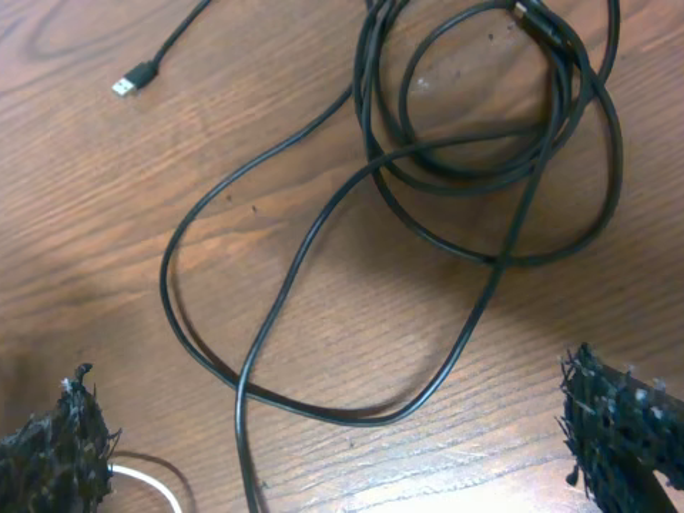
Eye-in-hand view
the spot at pixel [294, 241] range from camera = 28 centimetres
farther from viewpoint the spot at pixel [669, 405] vs the spot at pixel [445, 207] = The spot at pixel [445, 207]
the spot at pixel [459, 453] depth from viewpoint = 23 centimetres
